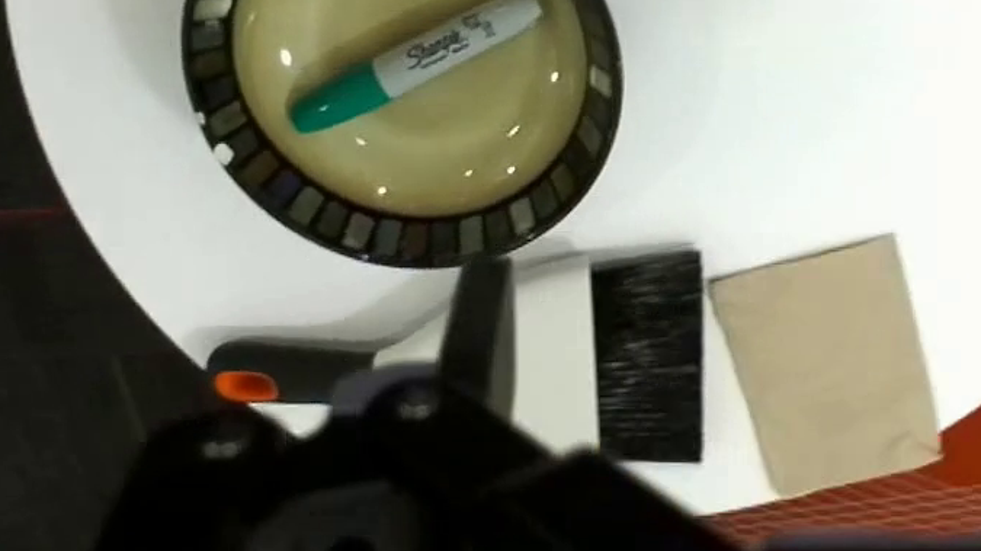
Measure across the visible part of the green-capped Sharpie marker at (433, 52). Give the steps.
Real span: about 13.5 cm
Edge pixels: (293, 122), (538, 1)
Apparent span = sqrt((538 - 293)^2 + (122 - 1)^2) = 273 px
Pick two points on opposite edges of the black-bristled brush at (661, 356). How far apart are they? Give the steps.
Real span: about 6.2 cm
Edge pixels: (595, 356), (701, 356)
Apparent span = 701 - 595 = 106 px
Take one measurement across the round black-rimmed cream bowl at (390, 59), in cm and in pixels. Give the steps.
Real span: about 20.1 cm
Edge pixels: (185, 3), (617, 121)
Apparent span = sqrt((617 - 185)^2 + (121 - 3)^2) = 448 px
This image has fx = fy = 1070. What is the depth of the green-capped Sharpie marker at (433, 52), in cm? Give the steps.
Depth = focal length * real span / apparent span = 1070 * 13.5 / 273 = 52.9 cm
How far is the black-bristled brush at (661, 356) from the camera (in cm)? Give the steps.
Depth = focal length * real span / apparent span = 1070 * 6.2 / 106 = 62.6 cm
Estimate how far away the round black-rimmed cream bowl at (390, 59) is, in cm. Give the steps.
Depth = focal length * real span / apparent span = 1070 * 20.1 / 448 = 48.0 cm
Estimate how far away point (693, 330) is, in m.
0.61
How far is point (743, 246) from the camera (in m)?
0.60
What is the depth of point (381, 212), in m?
0.56
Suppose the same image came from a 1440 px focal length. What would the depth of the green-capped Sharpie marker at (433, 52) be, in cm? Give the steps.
Depth = focal length * real span / apparent span = 1440 * 13.5 / 273 = 71.2 cm
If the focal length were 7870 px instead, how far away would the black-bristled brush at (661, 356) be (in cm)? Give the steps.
Depth = focal length * real span / apparent span = 7870 * 6.2 / 106 = 460.3 cm
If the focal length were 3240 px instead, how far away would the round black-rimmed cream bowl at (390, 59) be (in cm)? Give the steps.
Depth = focal length * real span / apparent span = 3240 * 20.1 / 448 = 145.4 cm
